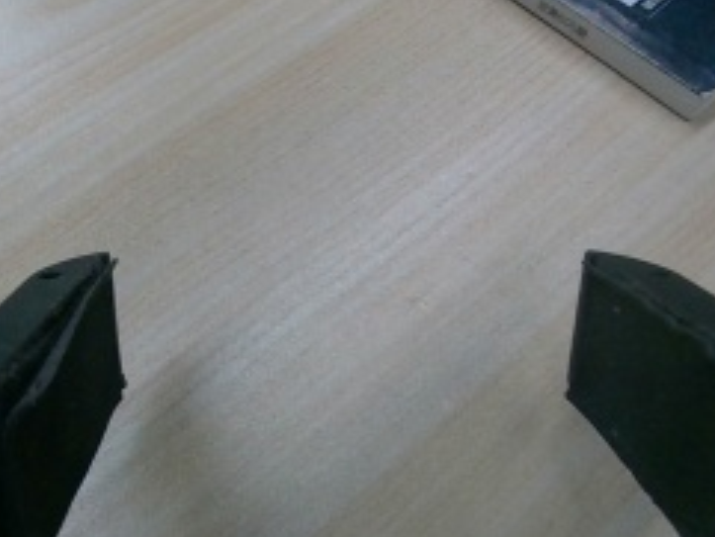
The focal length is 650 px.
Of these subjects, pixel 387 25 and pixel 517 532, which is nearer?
pixel 517 532

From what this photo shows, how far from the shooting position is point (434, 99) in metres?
0.14

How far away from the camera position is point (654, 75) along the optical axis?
14.0cm

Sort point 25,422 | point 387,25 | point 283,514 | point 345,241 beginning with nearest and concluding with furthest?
point 25,422, point 283,514, point 345,241, point 387,25

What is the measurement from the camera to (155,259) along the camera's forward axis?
0.13 meters

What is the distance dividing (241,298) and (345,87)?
55mm

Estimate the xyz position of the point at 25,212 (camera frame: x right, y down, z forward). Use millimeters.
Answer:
(-70, -12, 129)

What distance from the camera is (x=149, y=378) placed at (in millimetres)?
117

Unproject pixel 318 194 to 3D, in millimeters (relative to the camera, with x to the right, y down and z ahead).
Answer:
(-8, -15, 133)

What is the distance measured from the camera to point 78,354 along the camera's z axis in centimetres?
7.7

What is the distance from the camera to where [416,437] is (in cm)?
11.5

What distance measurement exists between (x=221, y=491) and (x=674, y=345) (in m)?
0.07

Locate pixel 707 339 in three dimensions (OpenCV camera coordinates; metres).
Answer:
(0.037, 0.008, 0.073)

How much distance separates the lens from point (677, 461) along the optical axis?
79mm

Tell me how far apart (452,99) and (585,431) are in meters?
0.07

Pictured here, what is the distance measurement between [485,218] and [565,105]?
34 mm

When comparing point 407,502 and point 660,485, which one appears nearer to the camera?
point 660,485

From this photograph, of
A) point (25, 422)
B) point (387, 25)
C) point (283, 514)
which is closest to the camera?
point (25, 422)

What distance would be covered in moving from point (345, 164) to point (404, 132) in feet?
0.05

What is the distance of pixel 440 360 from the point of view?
0.395ft

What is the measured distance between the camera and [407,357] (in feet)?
0.39

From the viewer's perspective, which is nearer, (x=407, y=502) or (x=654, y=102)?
(x=407, y=502)
